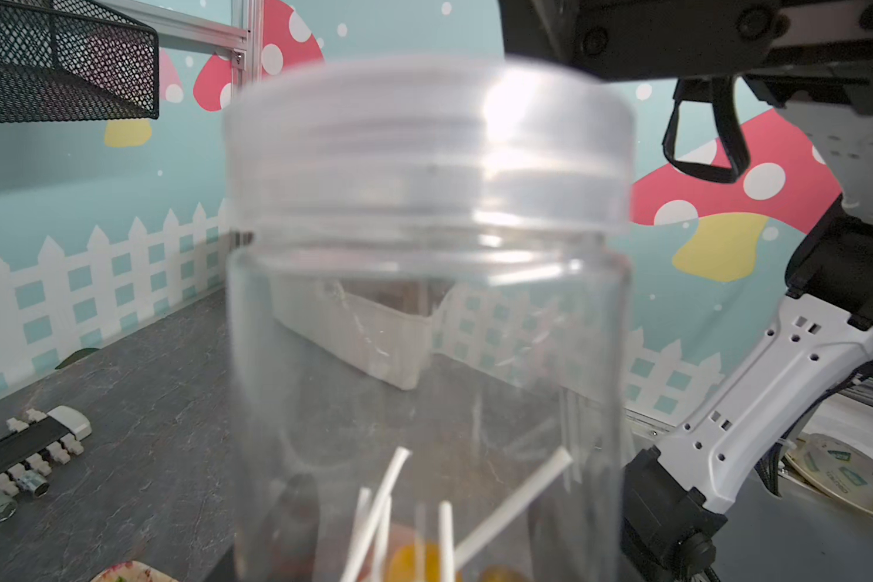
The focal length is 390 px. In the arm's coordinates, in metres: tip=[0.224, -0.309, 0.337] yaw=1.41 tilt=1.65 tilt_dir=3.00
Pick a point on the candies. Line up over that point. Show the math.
Candies: at (429, 580)
Going straight down, the gripper lands at: (418, 498)
Offset right in the picture ≈ -0.005 m (measured parallel to the ground, though from here the point appears right of the landing spot)
Offset up in the picture ≈ -0.037 m
Picture right, in the arm's axes = (cos(yaw), sin(yaw)) = (cos(1.41), sin(1.41)) = (0.160, 0.987)
Picture up, in the arm's axes = (-sin(yaw), cos(yaw)) = (-0.987, 0.160)
Move = offset right · picture right + offset up · picture up = -0.005 · (0.160, 0.987) + (-0.037) · (-0.987, 0.160) = (0.036, -0.011) m
Goal = tip + move = (0.224, -0.309) + (0.036, -0.011) = (0.260, -0.320) m
Length of the move = √(0.036² + (-0.011)²) = 0.038 m
Already lined up (within 0.02 m)? 0.038 ≥ 0.02, so no
